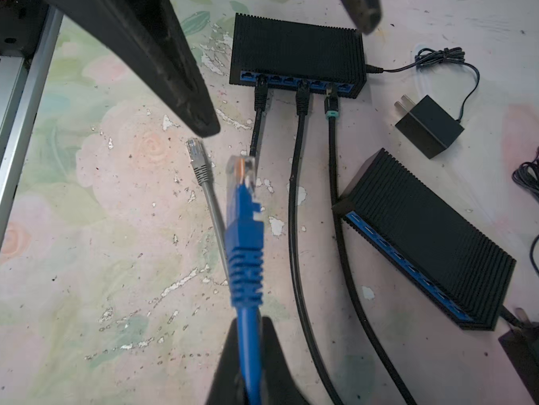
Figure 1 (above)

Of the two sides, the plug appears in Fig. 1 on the right.
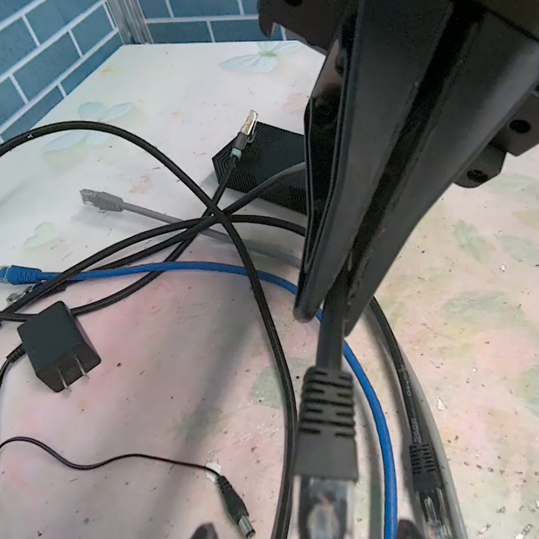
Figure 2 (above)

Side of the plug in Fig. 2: left.
